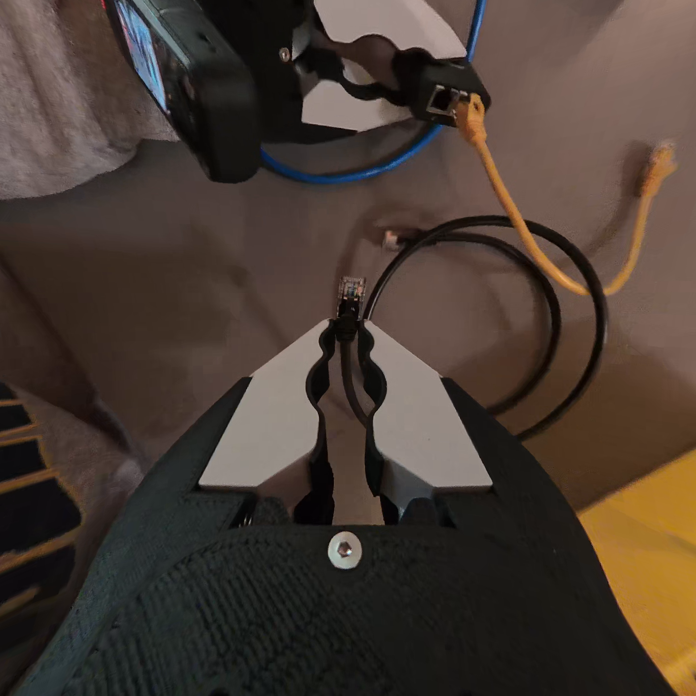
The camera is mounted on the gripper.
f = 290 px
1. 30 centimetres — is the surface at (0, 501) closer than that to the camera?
yes
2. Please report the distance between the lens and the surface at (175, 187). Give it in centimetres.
About 22.4 centimetres from the camera.
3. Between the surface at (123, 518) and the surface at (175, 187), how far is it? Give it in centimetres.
Approximately 24.5 centimetres.
